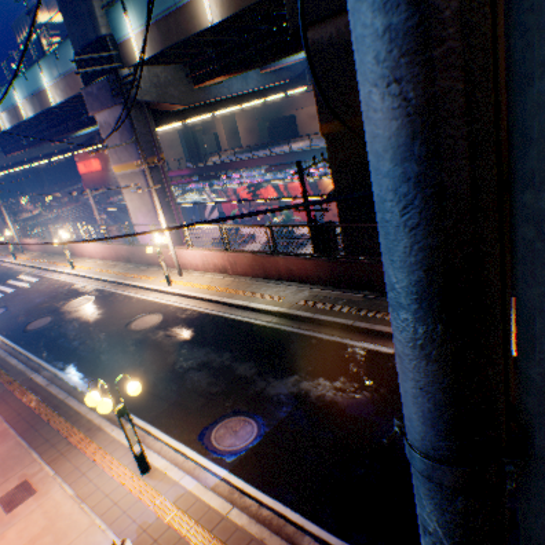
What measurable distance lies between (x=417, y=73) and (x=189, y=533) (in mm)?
8212

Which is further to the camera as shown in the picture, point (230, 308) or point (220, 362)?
point (230, 308)

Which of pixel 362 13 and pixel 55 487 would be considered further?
pixel 55 487

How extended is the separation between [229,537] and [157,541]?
4.14 ft

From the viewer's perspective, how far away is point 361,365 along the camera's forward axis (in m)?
11.1

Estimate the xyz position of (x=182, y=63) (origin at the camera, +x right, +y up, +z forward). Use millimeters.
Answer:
(-4859, 10985, 23164)

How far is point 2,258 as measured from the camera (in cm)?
3431

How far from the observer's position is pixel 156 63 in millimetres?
21360

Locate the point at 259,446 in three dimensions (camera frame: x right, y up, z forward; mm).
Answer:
(-311, -3649, 9137)

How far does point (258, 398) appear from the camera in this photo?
420 inches

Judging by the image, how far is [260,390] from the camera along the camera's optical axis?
11.0 meters

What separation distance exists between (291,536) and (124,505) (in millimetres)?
3232

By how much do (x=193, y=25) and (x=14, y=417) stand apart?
15.5m

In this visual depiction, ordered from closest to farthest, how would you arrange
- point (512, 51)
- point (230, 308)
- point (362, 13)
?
point (362, 13)
point (512, 51)
point (230, 308)

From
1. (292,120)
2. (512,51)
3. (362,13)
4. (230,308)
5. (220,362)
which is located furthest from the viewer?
(292,120)

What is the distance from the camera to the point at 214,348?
1337cm

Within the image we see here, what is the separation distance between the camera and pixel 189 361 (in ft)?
42.6

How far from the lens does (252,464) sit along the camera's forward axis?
343 inches

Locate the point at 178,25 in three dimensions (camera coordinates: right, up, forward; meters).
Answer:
(-3.89, 9.97, 17.76)

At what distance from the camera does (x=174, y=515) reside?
7.61 metres

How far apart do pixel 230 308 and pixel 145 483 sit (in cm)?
800

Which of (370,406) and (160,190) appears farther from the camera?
(160,190)

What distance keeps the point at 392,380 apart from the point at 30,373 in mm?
11396
